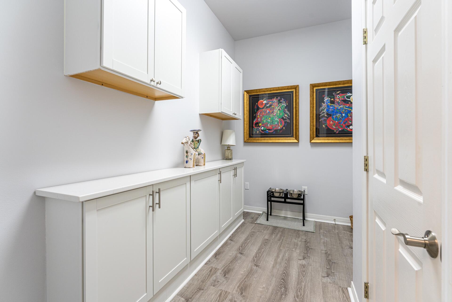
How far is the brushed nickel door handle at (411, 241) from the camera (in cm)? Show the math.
Opposite edges: (391, 228), (438, 251)
True size ≈ 14.8 cm
Apparent size = √((438 - 391)² + (251 - 228)²) = 52 px
Focal length ≈ 200 px
Distance from the camera = focal length × true size / apparent size = 200 × 14.8 / 52 = 56.9 cm
